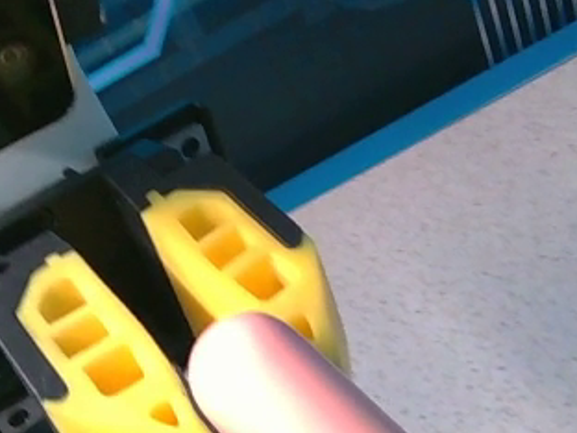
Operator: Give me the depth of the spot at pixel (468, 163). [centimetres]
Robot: 73.9 centimetres.
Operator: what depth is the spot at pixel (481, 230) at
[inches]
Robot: 26.0 inches.
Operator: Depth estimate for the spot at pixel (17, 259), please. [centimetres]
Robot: 16.4 centimetres.
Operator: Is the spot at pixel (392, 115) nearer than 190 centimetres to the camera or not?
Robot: Yes.
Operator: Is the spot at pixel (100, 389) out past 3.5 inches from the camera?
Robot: Yes.
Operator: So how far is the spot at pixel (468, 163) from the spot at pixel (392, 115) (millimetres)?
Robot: 154 millimetres.
